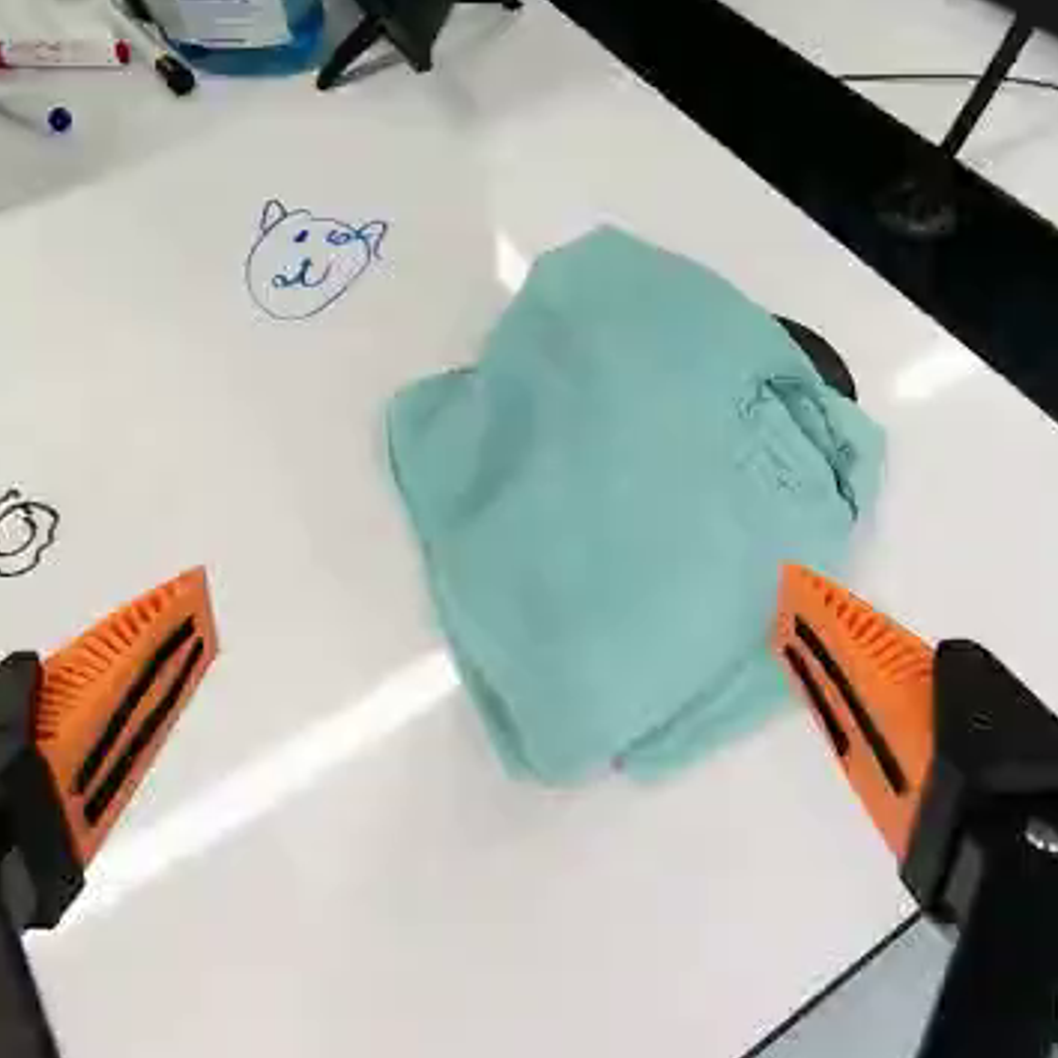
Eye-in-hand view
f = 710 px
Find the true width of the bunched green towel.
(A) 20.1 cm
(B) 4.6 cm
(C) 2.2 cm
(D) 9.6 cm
A
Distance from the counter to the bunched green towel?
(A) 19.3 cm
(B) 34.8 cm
A
